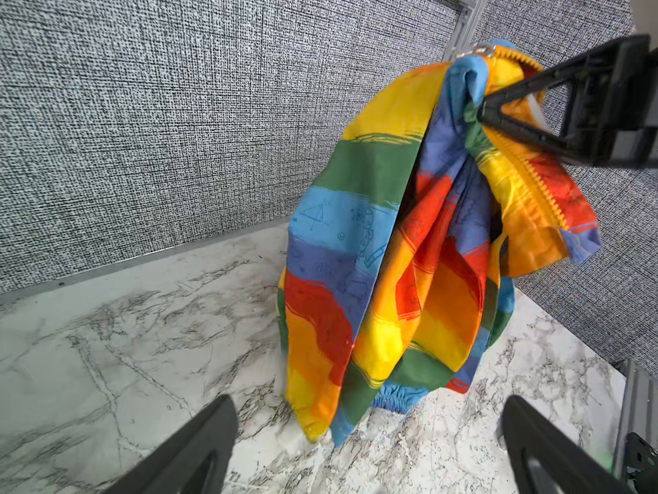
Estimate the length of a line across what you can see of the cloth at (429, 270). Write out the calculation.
True span ≈ 25.7 cm
Edge pixels: (363, 110), (473, 376)
Span in pixels = √((473 − 363)² + (376 − 110)²) = 288 px
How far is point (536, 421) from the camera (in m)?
0.075
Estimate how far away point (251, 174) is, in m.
0.556
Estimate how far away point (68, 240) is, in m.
0.413
